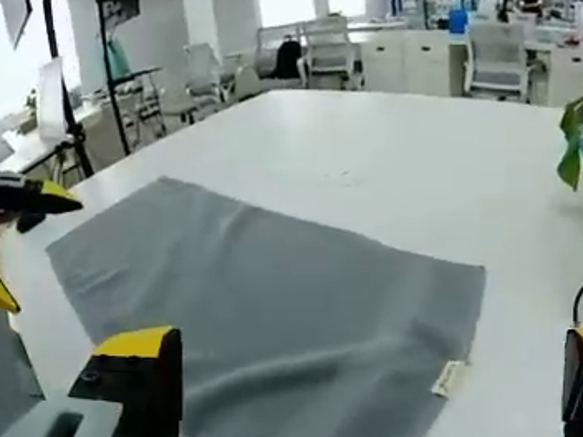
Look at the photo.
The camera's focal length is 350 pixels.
[request] Find the real distance, not the image one, between the grey towel at (x=270, y=321) and the white table at (x=428, y=148). Round it.
[reply] I'd say 50 cm.
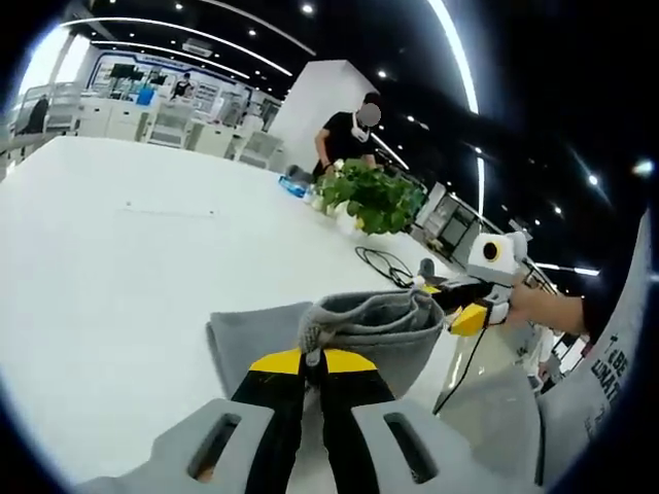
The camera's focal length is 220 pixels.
[request] Find the real distance, not the image one, between point (x=249, y=163) and point (x=307, y=103). Round it.
[reply] I'd say 144 cm.
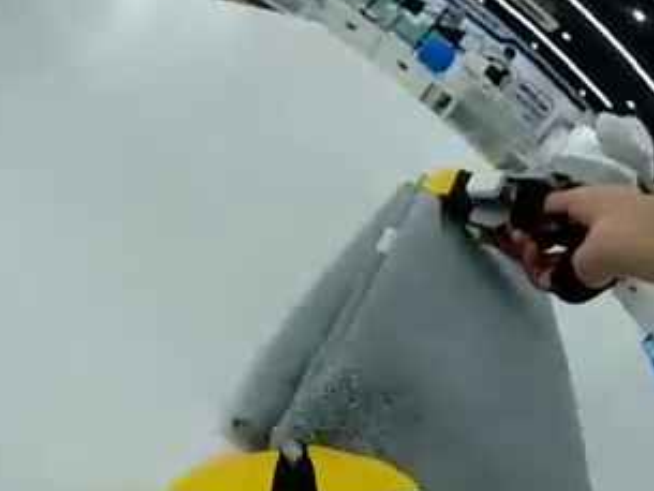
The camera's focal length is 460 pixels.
[request] Find the real distance, not the image one, between point (x=565, y=189) and point (x=498, y=442). Round it.
[reply] I'd say 18 cm.
